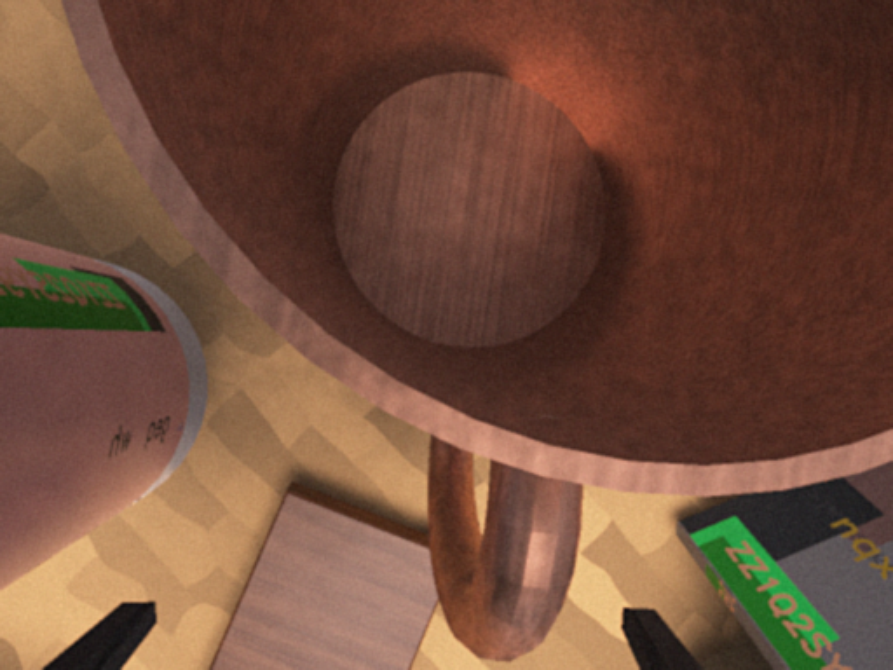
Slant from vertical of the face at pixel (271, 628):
90°
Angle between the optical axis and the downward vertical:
6°
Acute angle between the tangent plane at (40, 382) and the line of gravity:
0°
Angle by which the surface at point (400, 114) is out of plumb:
90°
